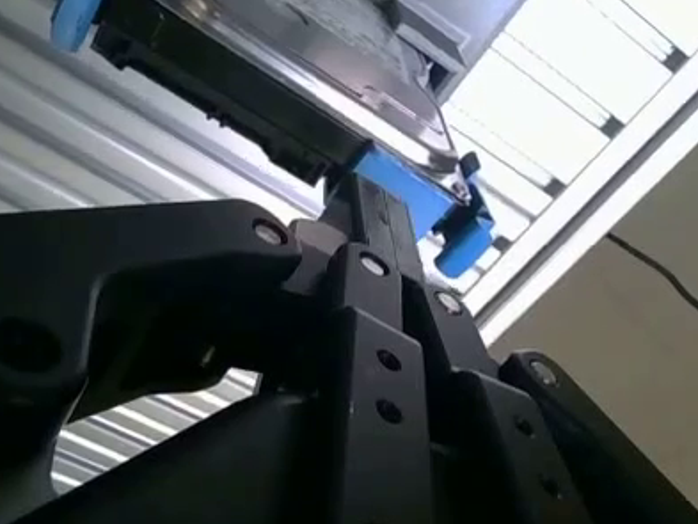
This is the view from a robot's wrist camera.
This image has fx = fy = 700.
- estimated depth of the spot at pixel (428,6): 29.1 cm.
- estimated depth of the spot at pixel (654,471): 10.3 cm.
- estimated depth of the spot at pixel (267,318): 10.9 cm.
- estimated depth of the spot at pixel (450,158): 18.6 cm.
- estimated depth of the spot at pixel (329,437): 7.7 cm.
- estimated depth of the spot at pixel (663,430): 72.5 cm.
